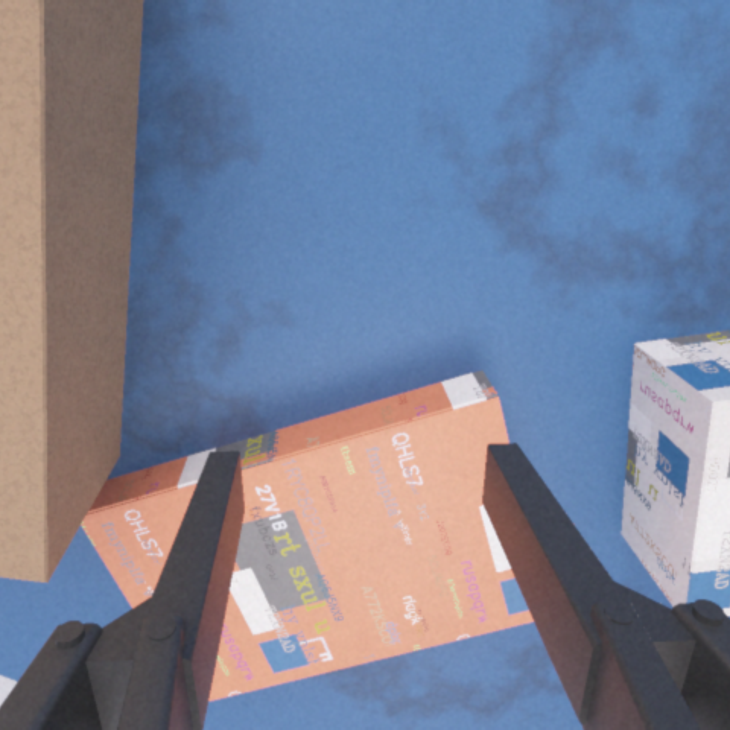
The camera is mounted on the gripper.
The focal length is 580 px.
Q1. Along the direction of approach, how far does the book at <338, 536> lie ahead of the tips? (Unit: cm)
A1. About 8.7 cm

Q2. Please say distance from gripper finger tip until the box at <723, 469>. (Unit: cm)
A2. About 15.4 cm

Q3. What distance separates the point at <309, 29> from the camera? (Unit: cm)
A3. About 21.1 cm

Q4. What would it take, sideways and vertically, for the arm to point at the book at <338, 536>? (Unit: cm)
A4. Left by 0.4 cm; down by 8.9 cm

Q5. State the lateral offset of the point at <309, 29> with respect to the gripper tips. (Unit: cm)
A5. Left by 1.4 cm

